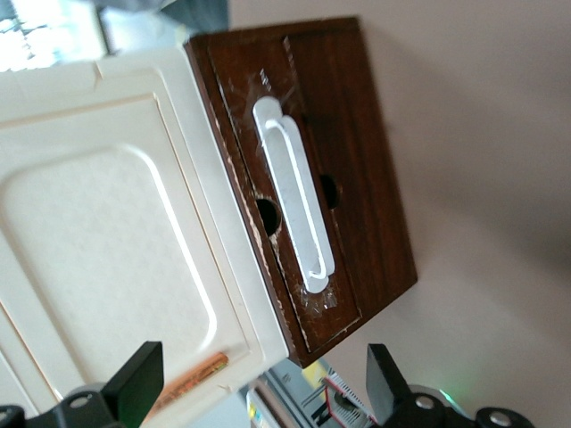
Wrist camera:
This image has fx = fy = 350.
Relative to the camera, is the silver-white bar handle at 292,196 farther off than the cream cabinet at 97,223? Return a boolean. True
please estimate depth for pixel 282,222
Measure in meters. 0.353m.
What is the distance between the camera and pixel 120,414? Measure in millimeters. 109mm.
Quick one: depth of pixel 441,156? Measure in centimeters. 38.2cm.
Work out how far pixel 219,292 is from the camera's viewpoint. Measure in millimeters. 342mm.
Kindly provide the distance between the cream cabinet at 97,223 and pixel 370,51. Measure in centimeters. 34.0cm.
